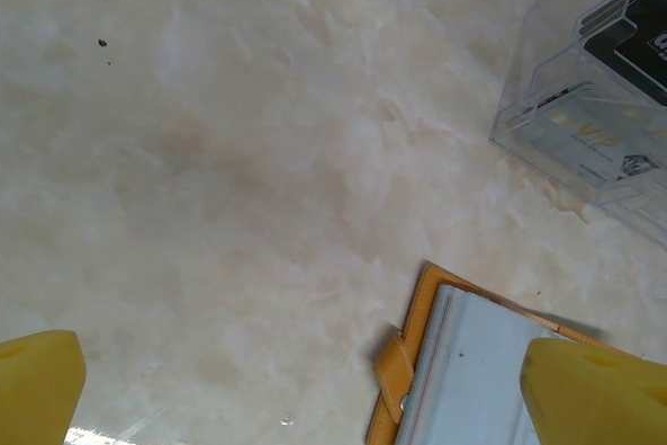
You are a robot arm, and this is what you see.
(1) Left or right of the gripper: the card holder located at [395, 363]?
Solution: Confirmed: right.
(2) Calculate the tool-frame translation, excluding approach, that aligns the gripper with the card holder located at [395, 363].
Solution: The gripper should go 4.9 cm right and 10.8 cm down.
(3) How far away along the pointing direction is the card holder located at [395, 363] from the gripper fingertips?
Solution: Around 10.0 cm to go.
